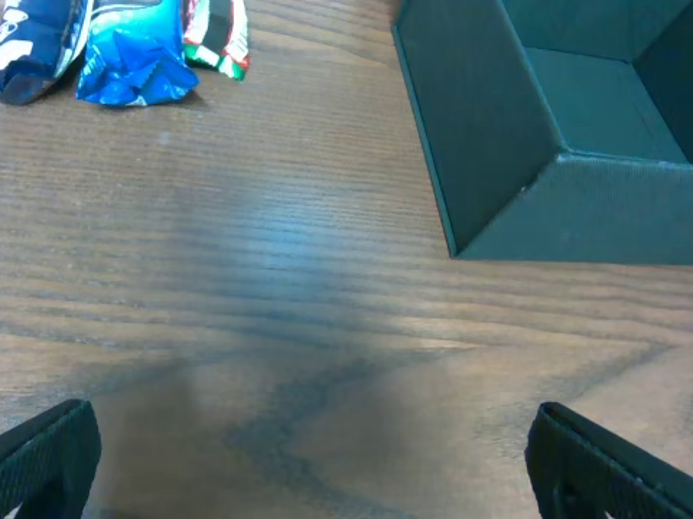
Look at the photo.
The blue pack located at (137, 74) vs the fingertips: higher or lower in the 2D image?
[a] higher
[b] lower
[a] higher

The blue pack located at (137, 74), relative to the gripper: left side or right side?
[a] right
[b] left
[b] left

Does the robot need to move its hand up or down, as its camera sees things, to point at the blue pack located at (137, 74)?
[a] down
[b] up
[b] up

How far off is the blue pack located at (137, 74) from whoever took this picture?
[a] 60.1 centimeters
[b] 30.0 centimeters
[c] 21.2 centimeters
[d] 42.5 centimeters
[c] 21.2 centimeters

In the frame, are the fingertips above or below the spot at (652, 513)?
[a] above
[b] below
[a] above

